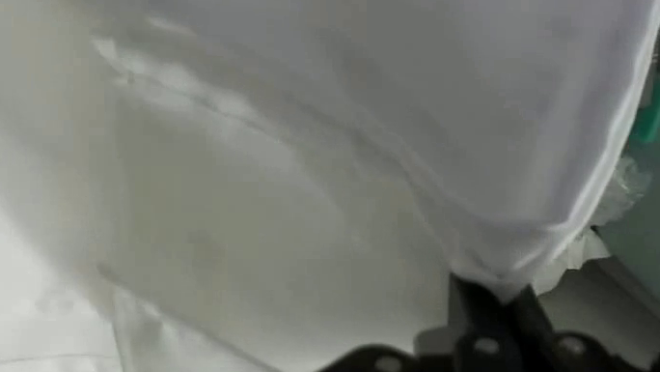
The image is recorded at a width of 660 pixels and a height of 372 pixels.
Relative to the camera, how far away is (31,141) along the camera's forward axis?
1.127 feet

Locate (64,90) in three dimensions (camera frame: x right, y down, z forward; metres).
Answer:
(-0.120, -0.043, 0.331)

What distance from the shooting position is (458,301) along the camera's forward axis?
0.149m

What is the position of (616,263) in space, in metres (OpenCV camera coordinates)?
(0.427, 0.115, 1.036)

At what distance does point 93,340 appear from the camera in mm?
401

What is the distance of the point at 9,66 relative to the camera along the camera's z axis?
32.5cm

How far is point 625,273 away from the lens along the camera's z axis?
1.021 meters

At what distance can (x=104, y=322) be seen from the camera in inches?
15.89

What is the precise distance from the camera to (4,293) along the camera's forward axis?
373 mm

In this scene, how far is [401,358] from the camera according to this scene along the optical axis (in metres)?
0.120

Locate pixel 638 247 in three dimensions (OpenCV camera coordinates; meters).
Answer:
(0.427, 0.086, 0.963)

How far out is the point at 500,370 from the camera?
11.6 cm
